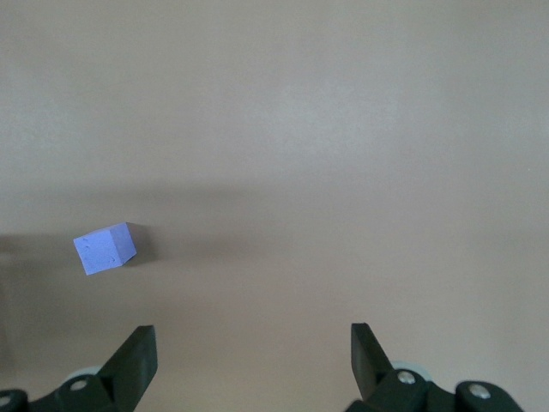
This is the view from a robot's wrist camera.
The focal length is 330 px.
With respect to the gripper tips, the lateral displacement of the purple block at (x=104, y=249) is 253 millimetres left.
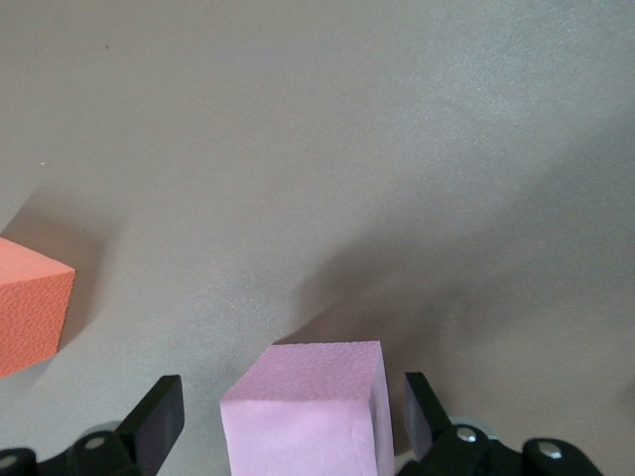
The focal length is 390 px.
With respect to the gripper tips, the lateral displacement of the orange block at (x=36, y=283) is 136 millimetres left.
